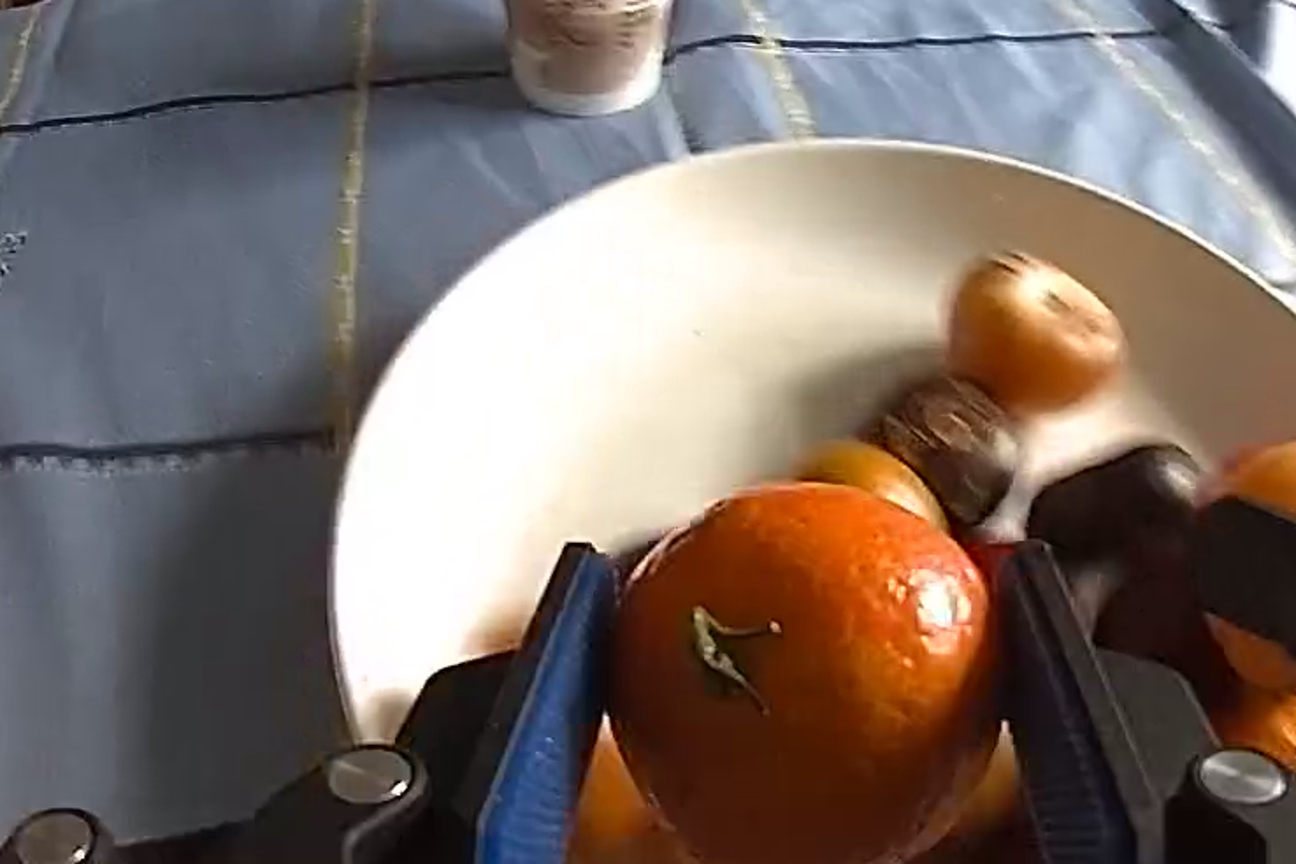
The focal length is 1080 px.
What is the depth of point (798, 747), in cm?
9.7
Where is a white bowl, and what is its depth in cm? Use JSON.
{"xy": [675, 334], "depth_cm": 28.0}
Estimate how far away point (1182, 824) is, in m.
0.07
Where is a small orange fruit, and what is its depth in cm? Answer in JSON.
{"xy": [801, 643], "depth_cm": 10.0}
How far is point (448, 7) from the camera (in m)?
0.41
